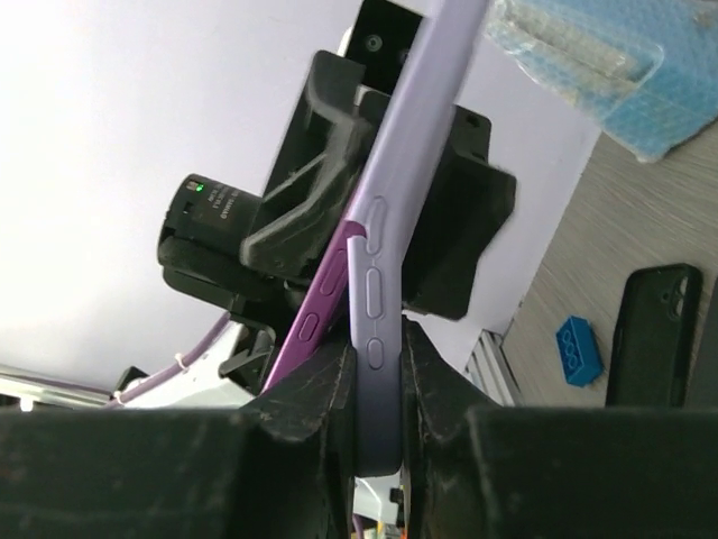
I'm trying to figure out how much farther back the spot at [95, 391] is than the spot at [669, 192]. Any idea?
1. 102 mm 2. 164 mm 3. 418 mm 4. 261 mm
3
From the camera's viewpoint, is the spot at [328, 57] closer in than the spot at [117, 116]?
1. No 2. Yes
2
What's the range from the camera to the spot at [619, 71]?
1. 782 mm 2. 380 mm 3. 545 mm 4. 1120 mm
2
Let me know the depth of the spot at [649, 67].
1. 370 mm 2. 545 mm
1
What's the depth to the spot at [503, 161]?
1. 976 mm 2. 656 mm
2
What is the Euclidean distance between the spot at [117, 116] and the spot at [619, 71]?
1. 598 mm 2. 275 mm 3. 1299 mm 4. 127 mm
1
